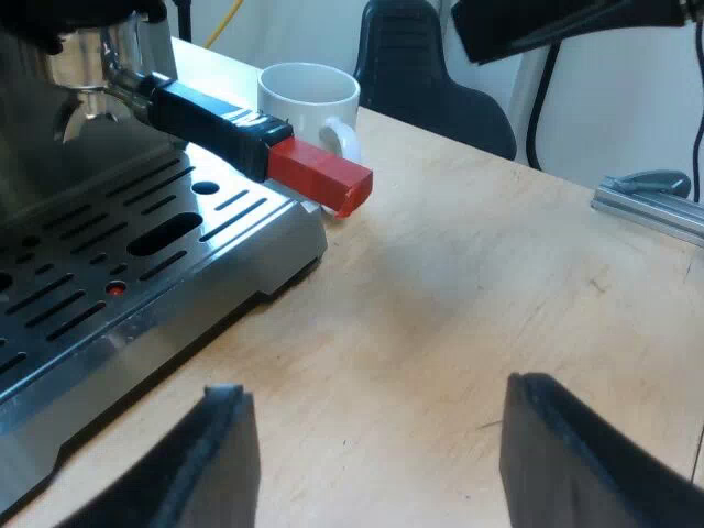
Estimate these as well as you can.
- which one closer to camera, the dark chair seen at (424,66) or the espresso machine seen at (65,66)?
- The espresso machine is closest.
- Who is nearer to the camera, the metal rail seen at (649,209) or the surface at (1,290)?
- That would be the surface at (1,290).
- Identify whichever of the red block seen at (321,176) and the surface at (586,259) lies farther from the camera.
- That's the surface at (586,259).
